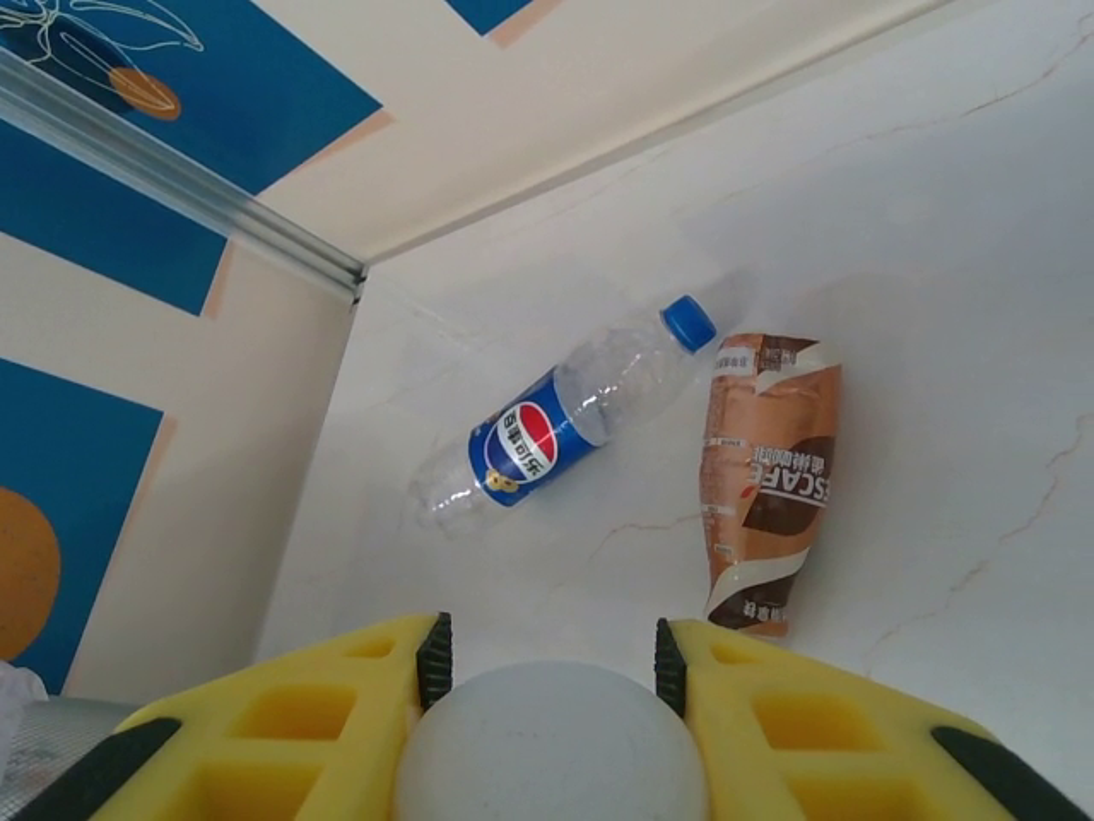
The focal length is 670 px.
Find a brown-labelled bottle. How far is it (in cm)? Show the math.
Location: (768, 488)
Opposite edges: (700, 477), (829, 492)
Apparent span = √((829 - 700)² + (492 - 477)²) = 130 px
True span ≈ 5.6 cm
Depth = focal length · true span / apparent span = 670 · 5.6 / 130 = 28.9 cm
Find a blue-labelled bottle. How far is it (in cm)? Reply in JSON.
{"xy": [530, 445], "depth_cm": 40.6}
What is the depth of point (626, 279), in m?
0.474
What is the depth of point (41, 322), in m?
0.608
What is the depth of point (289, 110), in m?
0.587
